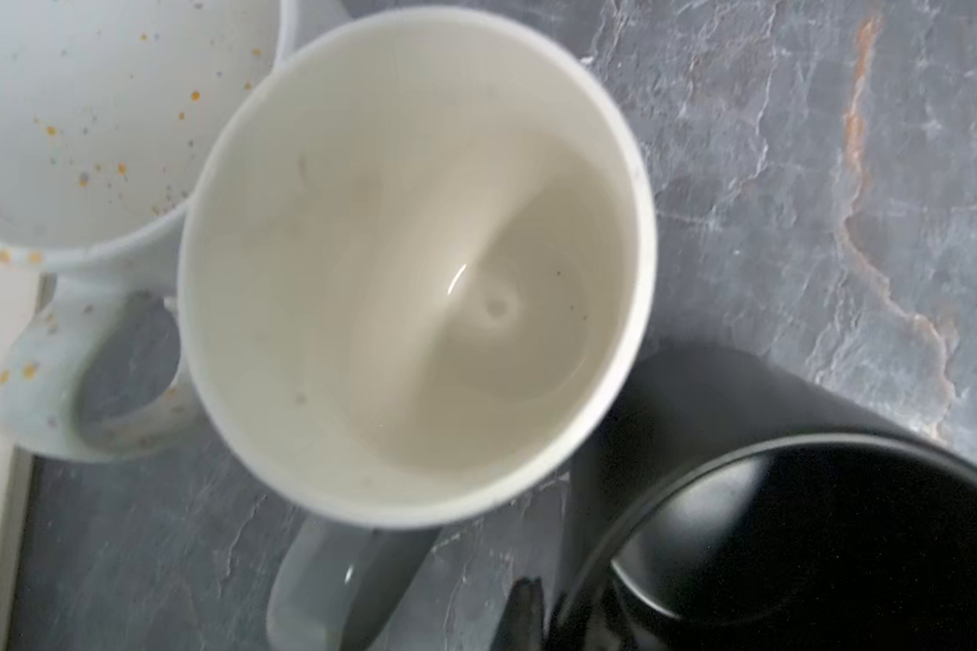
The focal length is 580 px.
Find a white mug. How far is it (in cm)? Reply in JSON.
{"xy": [498, 262], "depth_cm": 18.8}
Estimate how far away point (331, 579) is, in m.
0.102
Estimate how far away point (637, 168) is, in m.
0.093
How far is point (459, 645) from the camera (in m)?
0.179
